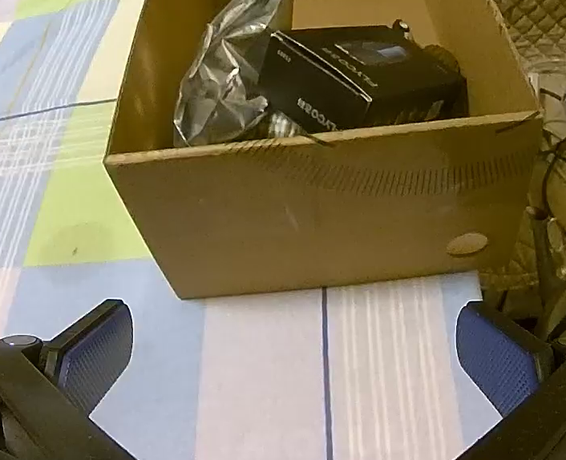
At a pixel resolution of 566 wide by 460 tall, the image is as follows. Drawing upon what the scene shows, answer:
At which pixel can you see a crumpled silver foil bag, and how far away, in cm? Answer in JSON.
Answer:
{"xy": [229, 70], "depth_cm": 37.0}

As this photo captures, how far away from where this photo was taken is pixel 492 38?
1.053 ft

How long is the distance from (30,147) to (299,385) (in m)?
0.327

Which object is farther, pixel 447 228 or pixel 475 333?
pixel 447 228

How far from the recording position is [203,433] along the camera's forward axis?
12.97 inches

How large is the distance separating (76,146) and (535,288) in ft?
1.611

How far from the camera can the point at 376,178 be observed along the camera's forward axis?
288mm

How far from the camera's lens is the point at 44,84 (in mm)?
550

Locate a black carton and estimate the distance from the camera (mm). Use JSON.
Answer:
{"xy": [361, 86], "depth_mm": 323}

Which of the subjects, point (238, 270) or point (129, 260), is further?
point (129, 260)

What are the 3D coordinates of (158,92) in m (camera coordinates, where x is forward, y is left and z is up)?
(0.373, 0.080, 0.087)

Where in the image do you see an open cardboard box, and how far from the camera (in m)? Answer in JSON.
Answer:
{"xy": [297, 206], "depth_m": 0.305}

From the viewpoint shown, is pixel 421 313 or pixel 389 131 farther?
pixel 421 313

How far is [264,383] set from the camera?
1.124ft

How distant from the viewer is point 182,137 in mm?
344

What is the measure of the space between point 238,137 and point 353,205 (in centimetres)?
9.6

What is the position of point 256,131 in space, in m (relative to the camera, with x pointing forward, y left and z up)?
(0.375, 0.016, 0.061)

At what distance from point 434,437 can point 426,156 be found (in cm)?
15.2

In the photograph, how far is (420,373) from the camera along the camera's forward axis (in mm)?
330

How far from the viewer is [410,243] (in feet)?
1.094
